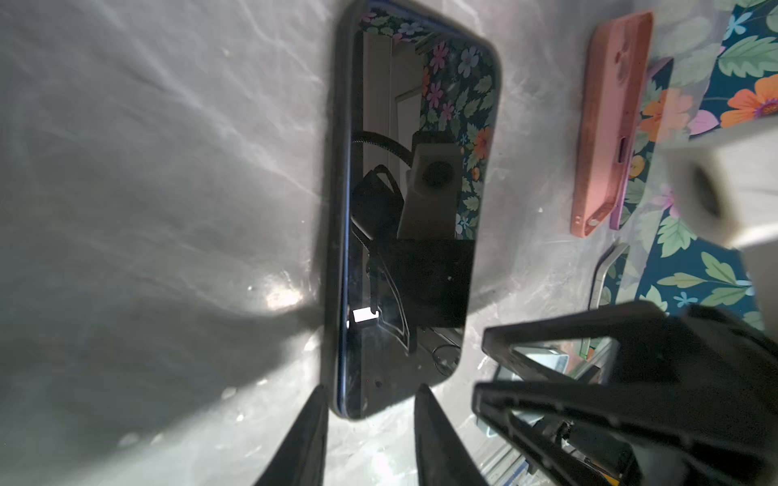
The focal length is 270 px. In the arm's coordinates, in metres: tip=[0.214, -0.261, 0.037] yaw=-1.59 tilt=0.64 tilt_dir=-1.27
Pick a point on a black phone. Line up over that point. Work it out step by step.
Black phone: at (417, 71)
Where the gripper would land: (344, 371)
Gap right in the picture ≈ 0.034 m
Gap up in the picture ≈ 0.106 m
Picture right, in the arm's axes = (cos(yaw), sin(yaw)) = (cos(-1.59), sin(-1.59)) = (-0.019, -1.000)
Picture up, in the arm's axes = (-sin(yaw), cos(yaw)) = (1.000, -0.019)
Move = gap right · picture right + gap up · picture up = 0.034 · (-0.019, -1.000) + 0.106 · (1.000, -0.019) = (0.105, -0.036) m
Goal = tip + move = (0.214, -0.261) + (0.105, -0.036) = (0.319, -0.297) m
Distance to move = √(0.105² + (-0.036)²) = 0.111 m
Lined up before moving (within 0.02 m)? 0.111 ≥ 0.02, so no
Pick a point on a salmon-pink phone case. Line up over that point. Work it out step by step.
Salmon-pink phone case: at (617, 63)
Where the gripper would land: (344, 371)
Gap right in the picture ≈ 0.241 m
Gap up in the picture ≈ 0.144 m
Picture right, in the arm's axes = (cos(yaw), sin(yaw)) = (cos(-1.59), sin(-1.59)) = (-0.019, -1.000)
Picture up, in the arm's axes = (-sin(yaw), cos(yaw)) = (1.000, -0.019)
Move = gap right · picture right + gap up · picture up = 0.241 · (-0.019, -1.000) + 0.144 · (1.000, -0.019) = (0.139, -0.244) m
Goal = tip + move = (0.214, -0.261) + (0.139, -0.244) = (0.353, -0.505) m
Distance to move = √(0.139² + (-0.244)²) = 0.281 m
Lined up before moving (within 0.02 m)? 0.281 ≥ 0.02, so no
